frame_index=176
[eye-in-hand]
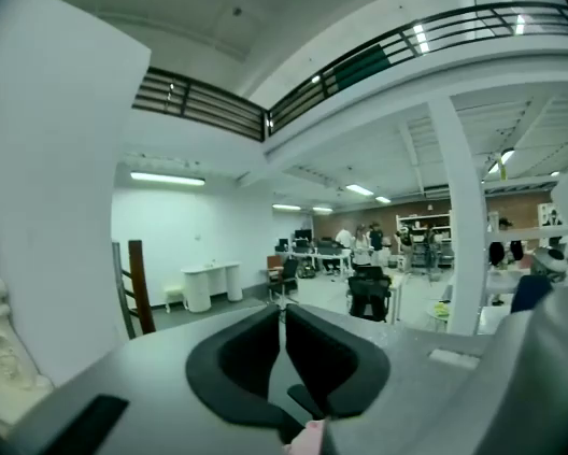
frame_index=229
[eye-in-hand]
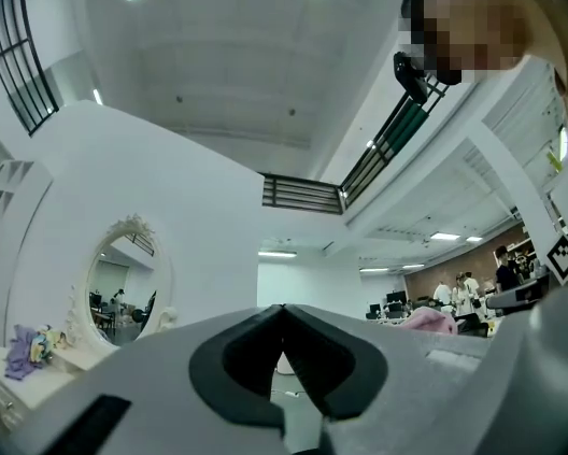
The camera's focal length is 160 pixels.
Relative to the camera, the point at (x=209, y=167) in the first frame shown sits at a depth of 2.8 m.
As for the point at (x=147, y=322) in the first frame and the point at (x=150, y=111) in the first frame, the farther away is the point at (x=150, y=111) in the first frame.
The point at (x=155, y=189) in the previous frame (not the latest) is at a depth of 2.5 m.
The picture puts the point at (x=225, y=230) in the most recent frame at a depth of 0.9 m.
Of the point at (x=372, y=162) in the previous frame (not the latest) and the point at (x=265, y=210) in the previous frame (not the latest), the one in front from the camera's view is the point at (x=372, y=162) in the previous frame (not the latest).
